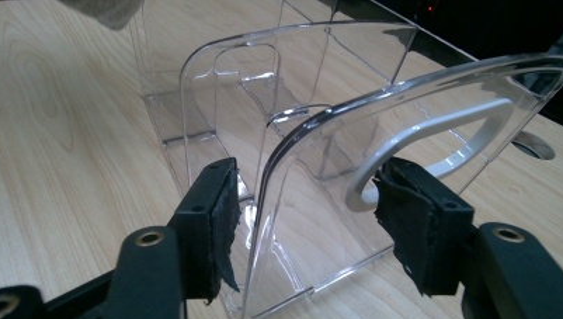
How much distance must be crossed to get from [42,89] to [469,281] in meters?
0.349

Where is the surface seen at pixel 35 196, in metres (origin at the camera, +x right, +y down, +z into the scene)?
(-0.163, 0.024, 0.202)

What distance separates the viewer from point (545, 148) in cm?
33.6

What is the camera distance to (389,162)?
0.092 meters

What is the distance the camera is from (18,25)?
351mm

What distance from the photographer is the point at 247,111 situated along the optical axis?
29.9 cm

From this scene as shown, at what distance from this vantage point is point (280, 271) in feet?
0.621

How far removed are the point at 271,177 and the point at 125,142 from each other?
0.214 metres

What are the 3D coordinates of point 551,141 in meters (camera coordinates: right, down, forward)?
(0.311, -0.021, 0.346)

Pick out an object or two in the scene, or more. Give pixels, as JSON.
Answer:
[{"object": "handle cut-out", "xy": [437, 142]}]

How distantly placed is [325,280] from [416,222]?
0.126 metres

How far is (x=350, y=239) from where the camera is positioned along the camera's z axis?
21.4 centimetres

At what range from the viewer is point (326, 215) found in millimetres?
225

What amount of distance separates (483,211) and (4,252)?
1.099ft

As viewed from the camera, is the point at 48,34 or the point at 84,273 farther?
the point at 48,34

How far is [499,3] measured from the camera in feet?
4.541

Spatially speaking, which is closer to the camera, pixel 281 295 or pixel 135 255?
pixel 135 255

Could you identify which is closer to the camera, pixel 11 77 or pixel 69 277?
pixel 69 277
